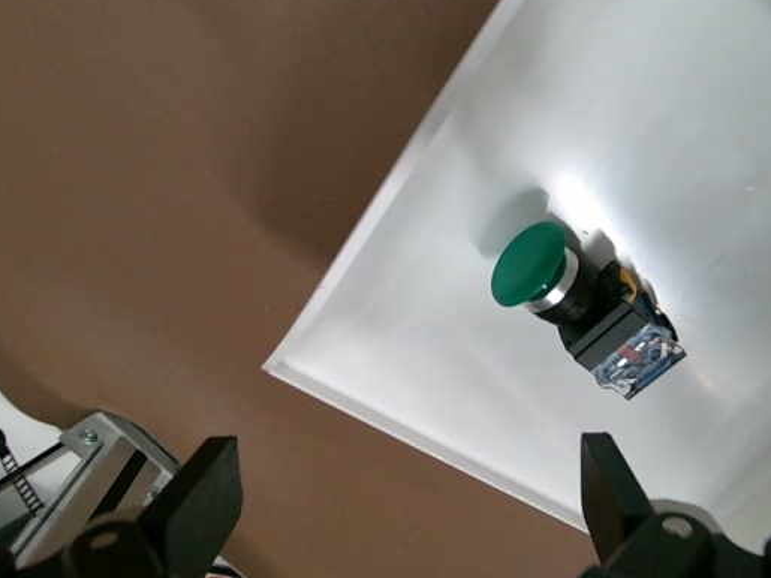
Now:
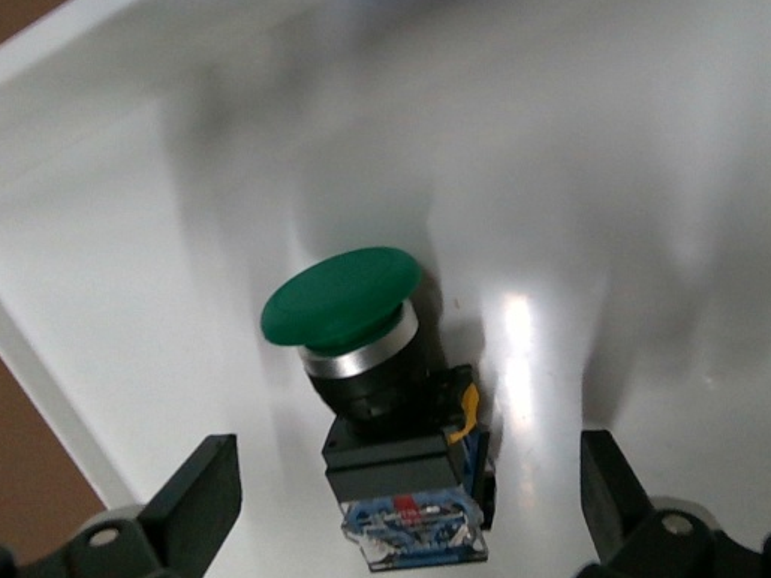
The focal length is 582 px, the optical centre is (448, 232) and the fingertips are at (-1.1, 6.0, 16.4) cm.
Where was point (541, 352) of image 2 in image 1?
[646, 230]
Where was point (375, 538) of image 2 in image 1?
[619, 379]
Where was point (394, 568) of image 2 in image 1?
[638, 390]
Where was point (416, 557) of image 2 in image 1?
[647, 376]
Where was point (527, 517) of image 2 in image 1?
[695, 324]
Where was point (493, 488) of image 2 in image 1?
[666, 318]
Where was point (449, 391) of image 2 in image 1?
[612, 279]
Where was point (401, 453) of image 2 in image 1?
[608, 324]
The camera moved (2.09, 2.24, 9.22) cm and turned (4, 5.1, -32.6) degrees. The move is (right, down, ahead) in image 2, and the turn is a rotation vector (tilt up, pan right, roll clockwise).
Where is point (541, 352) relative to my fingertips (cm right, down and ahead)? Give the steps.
Match in image 1: (646, 230)
Lens distortion: small, but the parallax is too slight for a reliable depth
Estimated depth ~ 15.5 cm
Right of the camera = (x - centre x) * depth / focal length = (541 - 448) * 15.5 / 582 = 2.5 cm
Down from the camera = (y - centre y) * depth / focal length = (352 - 232) * 15.5 / 582 = 3.2 cm
Offset = (right, down, depth) - fingertips = (2.5, 3.2, 15.5) - (-1.1, 6.0, 16.4) = (3.6, -2.8, -0.9) cm
Would closing now pinch that exact spot? no
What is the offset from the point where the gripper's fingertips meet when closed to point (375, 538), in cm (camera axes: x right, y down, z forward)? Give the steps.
Match in image 1: (619, 379)
Lens distortion: small
With the camera's turn undone = (619, 379) rotated by (-4, -5.1, 32.6) degrees = (453, 474)
Disparity in x = 453 - 375 = 78 px
Pixels from centre = 453 - 448 = 5 px
Depth = (focal length * move right - pixels from centre * move ahead) / disparity = (582 * 2.09 - 5 * 9.22) / 78 = (1216.38 - 46.1) / 78 = 1170.28 / 78 = 15.0 cm
Right of the camera = (x - centre x) * depth / focal length = (375 - 448) * 15.0 / 582 = -1.9 cm
Down from the camera = (y - centre y) * depth / focal length = (538 - 232) * 15.0 / 582 = 7.9 cm
Offset = (right, down, depth) - fingertips = (-1.9, 7.9, 15.0) - (-1.1, 6.0, 16.4) = (-0.8, 1.9, -1.4) cm
Would closing now pinch that exact spot? maybe
